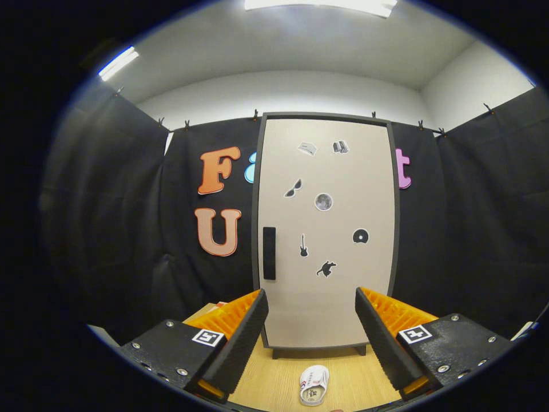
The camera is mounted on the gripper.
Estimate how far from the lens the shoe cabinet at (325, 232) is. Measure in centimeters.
approximately 44.1 cm
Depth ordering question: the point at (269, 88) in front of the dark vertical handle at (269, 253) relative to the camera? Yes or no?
no
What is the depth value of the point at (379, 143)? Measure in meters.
approximately 0.442 m
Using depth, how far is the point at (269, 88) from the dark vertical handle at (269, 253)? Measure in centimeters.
approximately 159.9 cm
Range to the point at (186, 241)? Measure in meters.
approximately 1.117 m
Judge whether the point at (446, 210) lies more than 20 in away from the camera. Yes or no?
yes
